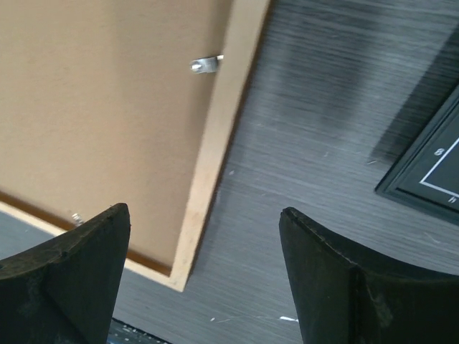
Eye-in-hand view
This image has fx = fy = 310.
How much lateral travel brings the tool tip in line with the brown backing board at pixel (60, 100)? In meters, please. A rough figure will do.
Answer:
0.10 m left
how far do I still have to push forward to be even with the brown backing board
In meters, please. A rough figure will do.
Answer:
0.10 m
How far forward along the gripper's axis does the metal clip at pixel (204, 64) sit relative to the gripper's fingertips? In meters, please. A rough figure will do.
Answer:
0.07 m
